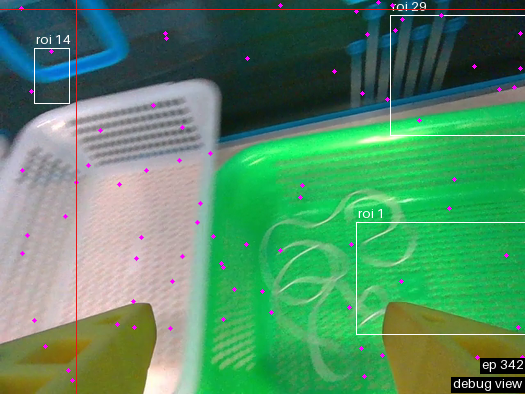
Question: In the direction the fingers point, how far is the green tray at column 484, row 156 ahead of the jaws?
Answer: About 9.1 inches along the axis.

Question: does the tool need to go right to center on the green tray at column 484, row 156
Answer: Yes.

